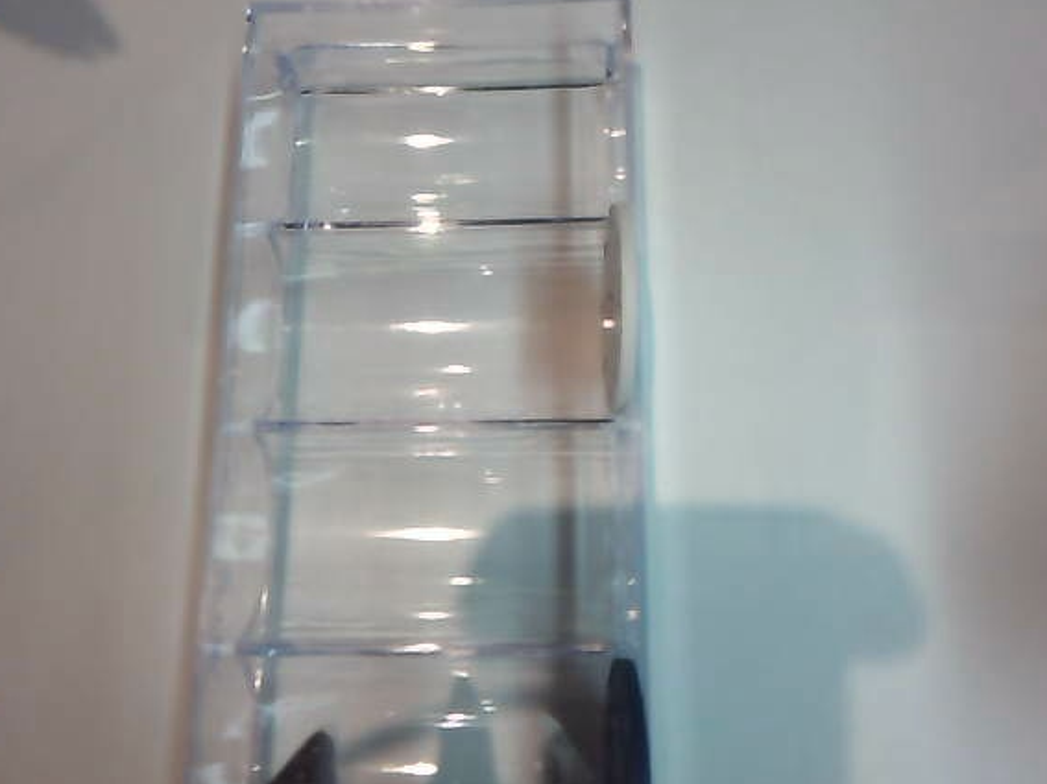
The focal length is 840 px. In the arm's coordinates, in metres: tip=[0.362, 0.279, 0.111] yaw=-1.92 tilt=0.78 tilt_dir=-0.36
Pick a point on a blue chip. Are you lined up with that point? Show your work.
Blue chip: at (623, 760)
Spot straight below the gripper: (471, 680)
Gap right in the picture ≈ 0.026 m
Gap up in the picture ≈ -0.010 m
Picture right, in the arm's axes = (cos(yaw), sin(yaw)) = (cos(-1.92), sin(-1.92)) = (-0.342, -0.940)
Picture up, in the arm's axes = (-sin(yaw), cos(yaw)) = (0.940, -0.342)
Move = gap right × picture right + gap up × picture up = 0.026 × (-0.342, -0.940) + (-0.010) × (0.940, -0.342) = (-0.018, -0.021) m
Goal = tip + move = (0.362, 0.279) + (-0.018, -0.021) = (0.344, 0.258) m
Distance to move = √((-0.018)² + (-0.021)²) = 0.028 m
Lined up (within 0.02 m)? 0.028 ≥ 0.02, so no
